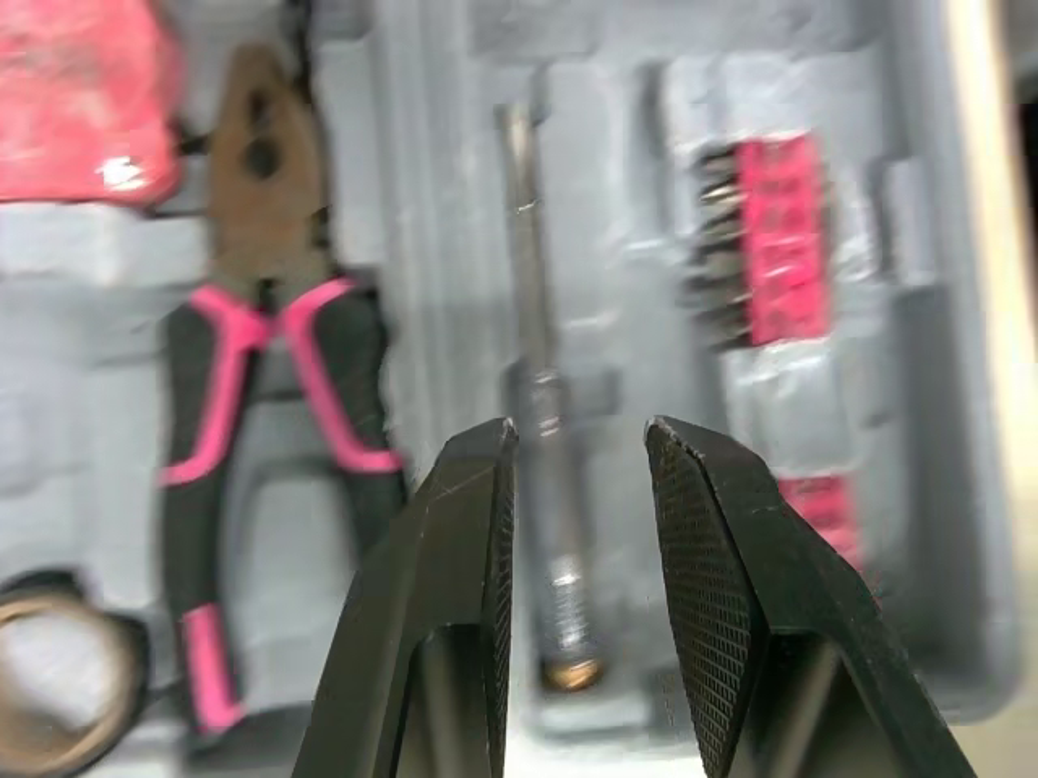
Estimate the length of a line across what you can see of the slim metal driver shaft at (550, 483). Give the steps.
Actual span ≈ 13.5 cm
Opposite edges: (501, 107), (577, 689)
Span in pixels = √((577 - 501)² + (689 - 107)²) = 587 px
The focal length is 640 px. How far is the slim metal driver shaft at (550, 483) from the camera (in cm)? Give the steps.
Depth = focal length · actual span / span in pixels = 640 · 13.5 / 587 = 14.7 cm
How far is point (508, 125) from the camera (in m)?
0.15
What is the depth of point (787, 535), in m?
0.07
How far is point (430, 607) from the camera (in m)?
0.06
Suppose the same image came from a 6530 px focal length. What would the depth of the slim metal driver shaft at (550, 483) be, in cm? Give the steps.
Depth = focal length · actual span / span in pixels = 6530 · 13.5 / 587 = 150.2 cm
